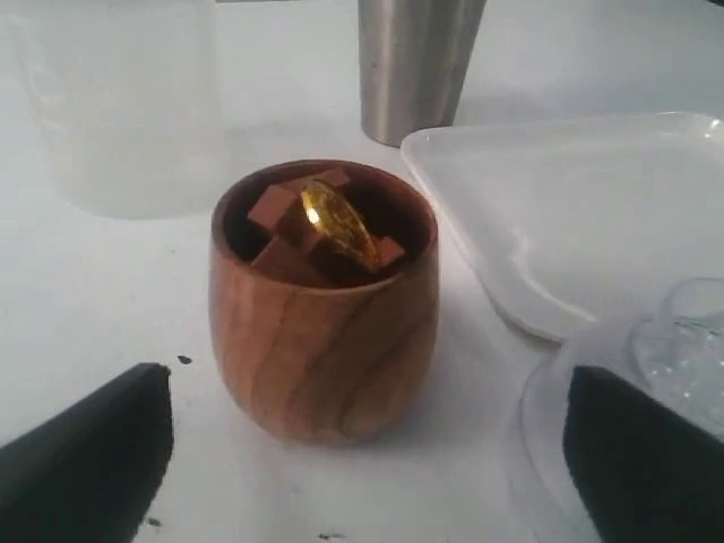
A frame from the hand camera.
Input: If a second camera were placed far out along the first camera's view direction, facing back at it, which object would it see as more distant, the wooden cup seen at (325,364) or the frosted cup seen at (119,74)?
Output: the wooden cup
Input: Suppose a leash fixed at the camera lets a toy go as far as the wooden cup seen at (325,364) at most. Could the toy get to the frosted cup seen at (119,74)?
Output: no
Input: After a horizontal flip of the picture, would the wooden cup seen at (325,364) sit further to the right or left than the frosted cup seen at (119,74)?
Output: left
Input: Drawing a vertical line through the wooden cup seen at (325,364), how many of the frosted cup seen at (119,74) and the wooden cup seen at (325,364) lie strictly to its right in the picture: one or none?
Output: none
